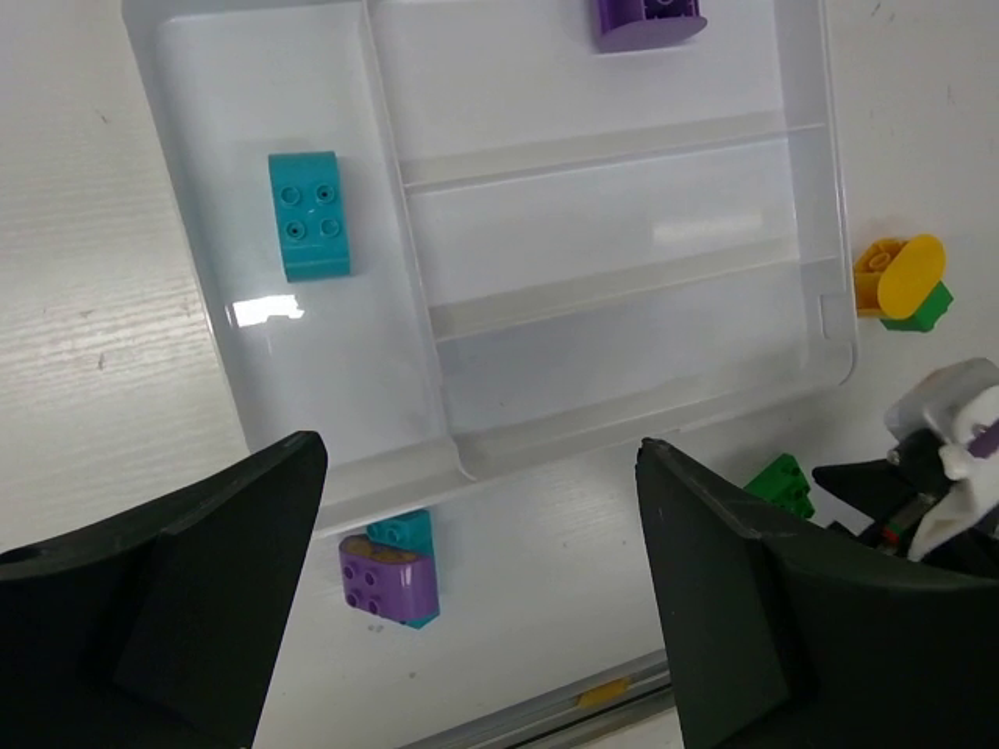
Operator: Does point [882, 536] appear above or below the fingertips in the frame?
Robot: Point [882, 536] appears below the fingertips in the frame.
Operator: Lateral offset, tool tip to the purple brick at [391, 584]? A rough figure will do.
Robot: Roughly 51 millimeters left for the purple brick at [391, 584].
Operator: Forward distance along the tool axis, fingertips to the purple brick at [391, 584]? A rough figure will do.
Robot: The purple brick at [391, 584]: 37 millimeters.
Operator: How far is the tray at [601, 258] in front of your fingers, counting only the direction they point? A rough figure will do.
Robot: Roughly 213 millimeters ahead of the tips.
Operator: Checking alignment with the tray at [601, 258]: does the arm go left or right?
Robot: The tray at [601, 258]? right.
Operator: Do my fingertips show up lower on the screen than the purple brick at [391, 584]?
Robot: No.
